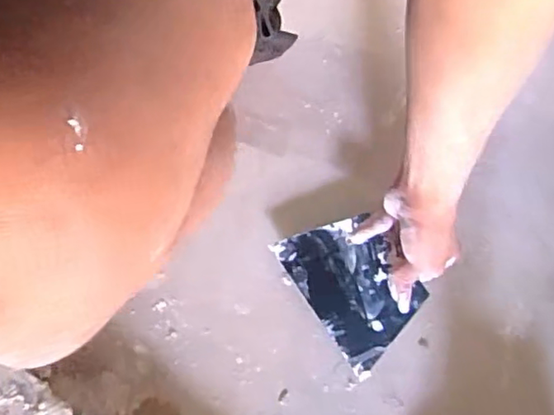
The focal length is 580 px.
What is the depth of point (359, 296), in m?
0.534
